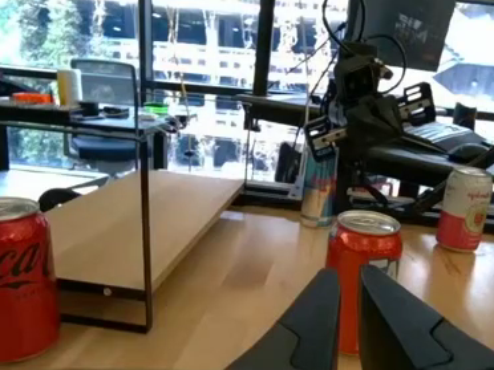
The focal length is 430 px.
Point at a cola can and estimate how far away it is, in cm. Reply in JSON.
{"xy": [364, 243], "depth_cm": 35.3}
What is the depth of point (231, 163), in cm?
330.1
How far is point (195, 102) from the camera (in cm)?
317.1
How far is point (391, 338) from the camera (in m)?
0.070
